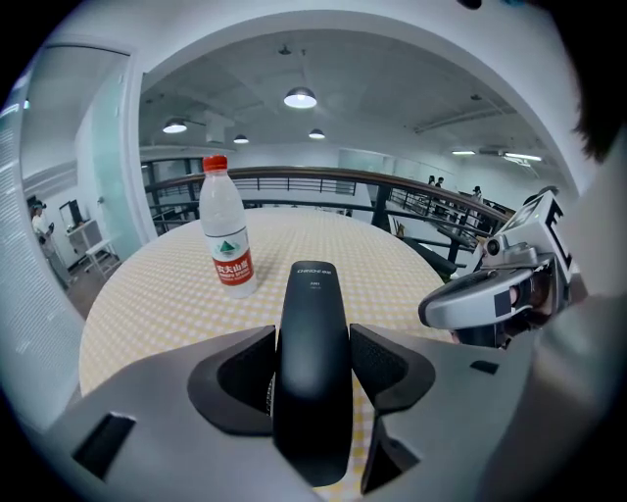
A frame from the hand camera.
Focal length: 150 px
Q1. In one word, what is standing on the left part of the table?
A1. Bottle

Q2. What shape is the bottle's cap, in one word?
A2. Cylindrical

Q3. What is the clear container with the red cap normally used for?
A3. Holding drinking water

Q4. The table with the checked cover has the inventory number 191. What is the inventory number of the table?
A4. Number 191

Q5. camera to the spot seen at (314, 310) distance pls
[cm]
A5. 10 centimeters.

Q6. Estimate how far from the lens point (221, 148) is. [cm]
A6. 451 centimeters.

